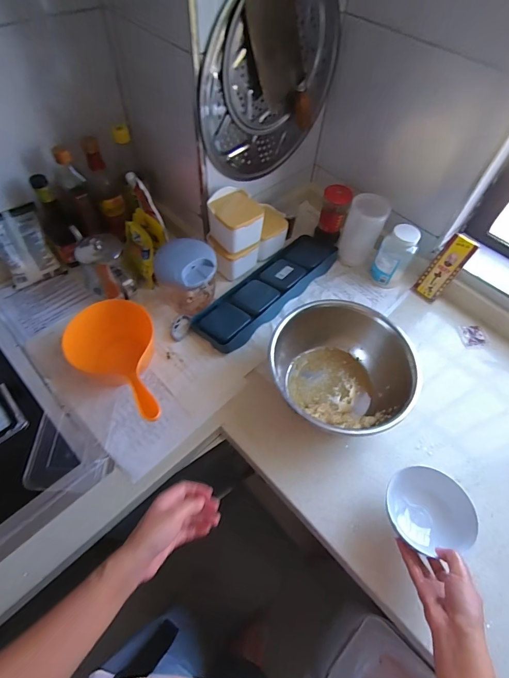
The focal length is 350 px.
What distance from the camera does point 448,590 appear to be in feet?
1.396

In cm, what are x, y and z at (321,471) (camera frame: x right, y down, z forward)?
(11.9, 23.4, 62.1)

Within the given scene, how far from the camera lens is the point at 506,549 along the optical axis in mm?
562

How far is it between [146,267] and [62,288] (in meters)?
0.207

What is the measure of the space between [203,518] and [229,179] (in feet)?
2.079

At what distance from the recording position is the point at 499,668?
49.0 cm

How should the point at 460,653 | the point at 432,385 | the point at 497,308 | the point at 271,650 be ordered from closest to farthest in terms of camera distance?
the point at 460,653, the point at 497,308, the point at 271,650, the point at 432,385

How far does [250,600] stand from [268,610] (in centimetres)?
6.4

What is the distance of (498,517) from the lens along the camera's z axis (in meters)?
0.585

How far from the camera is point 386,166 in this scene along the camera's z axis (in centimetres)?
82.1

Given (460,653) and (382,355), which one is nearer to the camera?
(460,653)

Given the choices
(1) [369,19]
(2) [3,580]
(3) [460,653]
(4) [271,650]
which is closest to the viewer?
(3) [460,653]

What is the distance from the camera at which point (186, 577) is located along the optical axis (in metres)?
1.144

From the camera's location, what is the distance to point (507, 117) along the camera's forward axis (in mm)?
585

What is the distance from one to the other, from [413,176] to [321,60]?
0.304 meters

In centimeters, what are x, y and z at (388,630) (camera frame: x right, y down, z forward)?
(22.1, 47.8, 57.8)

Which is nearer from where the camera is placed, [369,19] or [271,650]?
[369,19]

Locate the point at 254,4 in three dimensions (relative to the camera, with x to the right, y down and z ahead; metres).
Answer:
(0.000, -0.505, 0.531)

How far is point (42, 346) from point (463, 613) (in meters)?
0.799

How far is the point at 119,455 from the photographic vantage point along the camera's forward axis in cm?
60.5

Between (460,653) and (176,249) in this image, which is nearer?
(460,653)

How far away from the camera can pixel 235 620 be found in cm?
112.3

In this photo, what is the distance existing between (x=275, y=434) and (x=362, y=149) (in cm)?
69.5
